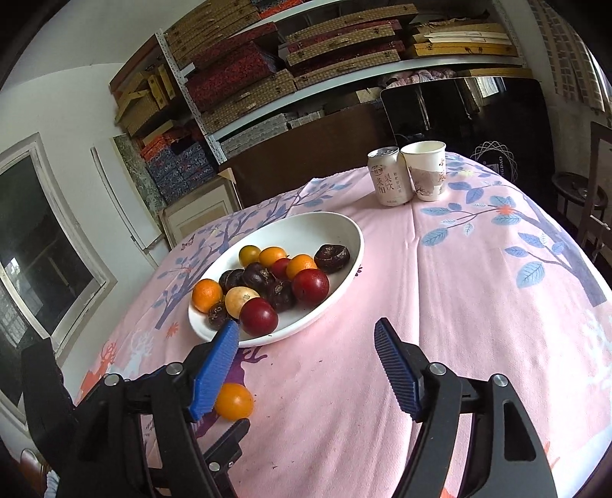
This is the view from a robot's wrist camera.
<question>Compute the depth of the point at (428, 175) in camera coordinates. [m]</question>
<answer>0.298 m</answer>
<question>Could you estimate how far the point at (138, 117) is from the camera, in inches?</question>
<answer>40.9 in</answer>
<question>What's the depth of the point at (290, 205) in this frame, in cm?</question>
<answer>52.7 cm</answer>
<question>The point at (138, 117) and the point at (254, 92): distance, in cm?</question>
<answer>87.9 cm</answer>
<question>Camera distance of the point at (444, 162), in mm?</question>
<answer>289 mm</answer>
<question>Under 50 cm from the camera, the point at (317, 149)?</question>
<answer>No</answer>
